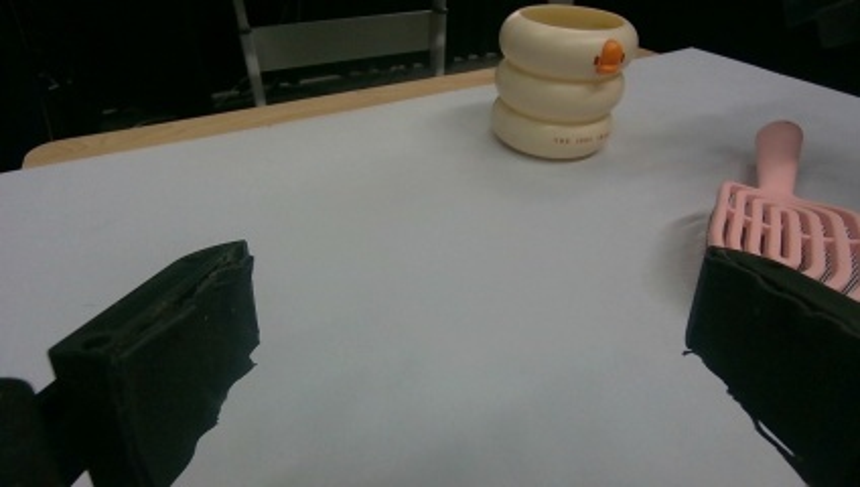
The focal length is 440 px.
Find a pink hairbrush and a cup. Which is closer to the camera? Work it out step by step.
Pink hairbrush: at (771, 226), depth ≈ 24.3 cm
Cup: at (568, 45), depth ≈ 30.3 cm
Comparison: 24.3 < 30.3
Closer: pink hairbrush
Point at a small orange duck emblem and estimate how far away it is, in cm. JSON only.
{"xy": [611, 59], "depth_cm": 30.4}
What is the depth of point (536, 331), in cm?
22.4
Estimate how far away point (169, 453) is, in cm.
6.4
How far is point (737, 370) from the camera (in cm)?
7.6
